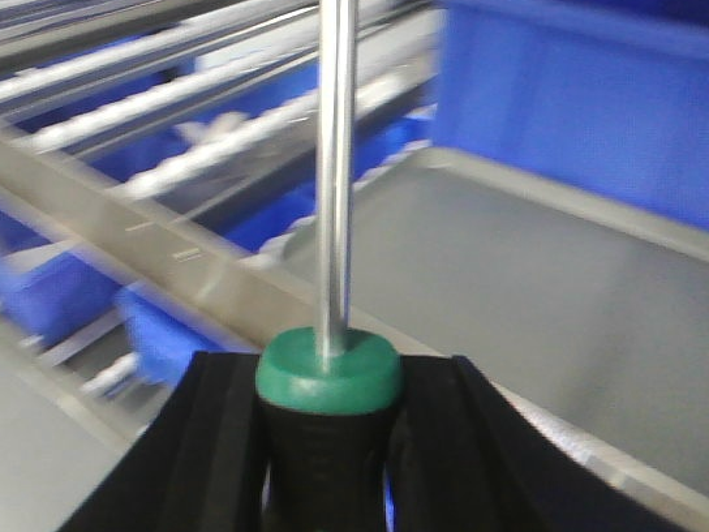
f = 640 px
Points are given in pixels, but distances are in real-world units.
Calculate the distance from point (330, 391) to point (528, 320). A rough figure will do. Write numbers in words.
Three hundred eighty-three millimetres.
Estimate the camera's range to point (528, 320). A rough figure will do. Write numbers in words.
Four hundred sixty-one millimetres.
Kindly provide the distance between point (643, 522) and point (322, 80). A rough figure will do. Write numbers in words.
Seventy-three millimetres.
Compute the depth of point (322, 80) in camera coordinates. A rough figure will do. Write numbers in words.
One hundred one millimetres.
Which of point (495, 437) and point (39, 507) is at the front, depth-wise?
Point (495, 437).
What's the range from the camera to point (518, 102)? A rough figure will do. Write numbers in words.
Five hundred fifty-five millimetres.
